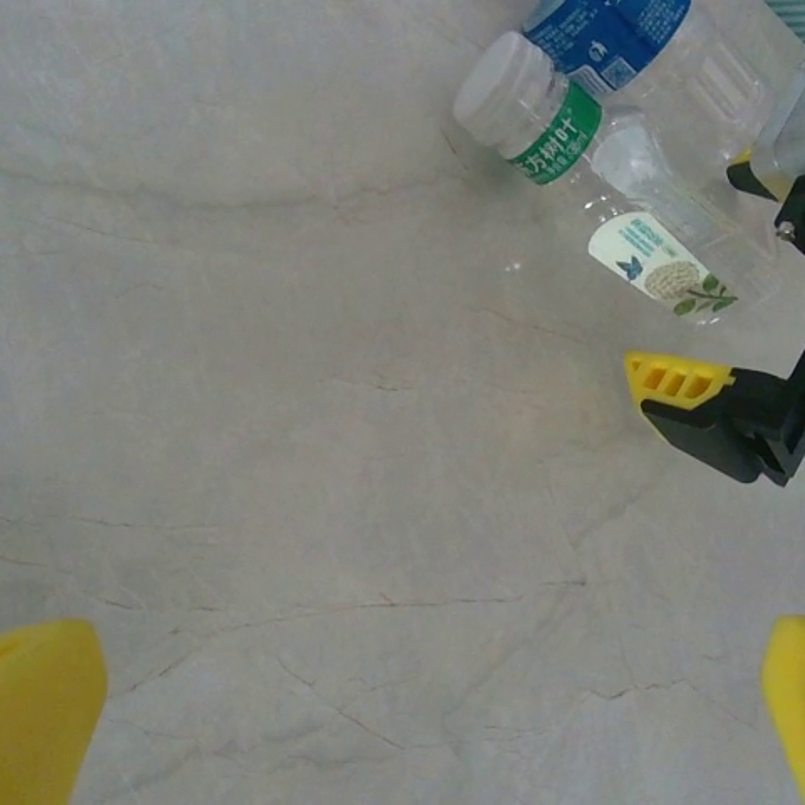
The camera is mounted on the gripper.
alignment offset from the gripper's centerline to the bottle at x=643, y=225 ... right 9.1 centimeters; up 1.9 centimeters
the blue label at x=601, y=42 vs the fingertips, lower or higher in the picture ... higher
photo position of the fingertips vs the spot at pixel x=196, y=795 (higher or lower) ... higher
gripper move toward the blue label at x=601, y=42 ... right 7.7 centimeters; up 8.9 centimeters; forward 26.0 centimeters
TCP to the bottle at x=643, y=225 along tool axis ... 21.3 centimeters
